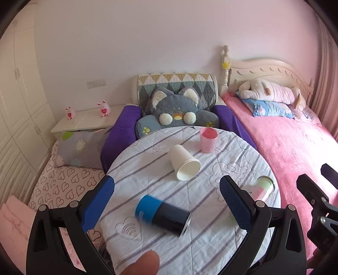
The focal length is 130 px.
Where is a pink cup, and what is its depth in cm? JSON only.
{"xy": [209, 139], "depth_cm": 39.9}
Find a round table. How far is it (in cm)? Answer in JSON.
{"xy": [211, 243], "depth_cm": 21.4}
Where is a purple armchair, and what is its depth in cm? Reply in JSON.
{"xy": [118, 135], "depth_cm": 78.4}
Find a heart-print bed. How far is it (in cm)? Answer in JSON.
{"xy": [63, 184], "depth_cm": 80.0}
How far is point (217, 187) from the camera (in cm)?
33.2
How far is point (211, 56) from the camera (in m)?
1.014
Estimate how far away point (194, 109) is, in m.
0.984
